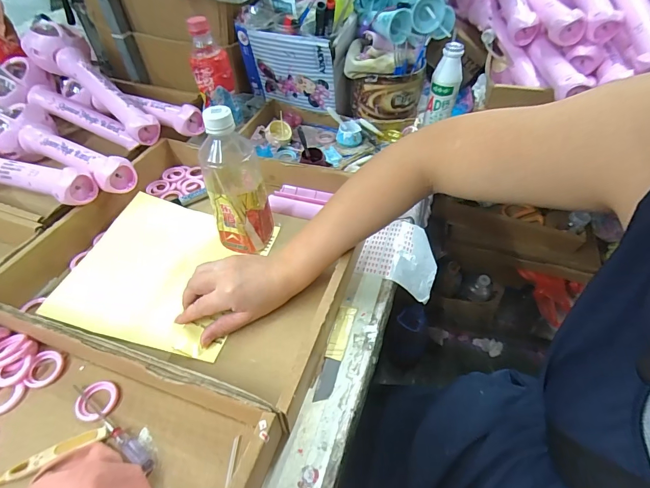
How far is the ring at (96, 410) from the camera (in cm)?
35.5
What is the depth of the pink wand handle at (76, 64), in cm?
62.7
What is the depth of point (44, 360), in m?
0.373
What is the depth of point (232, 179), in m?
0.409
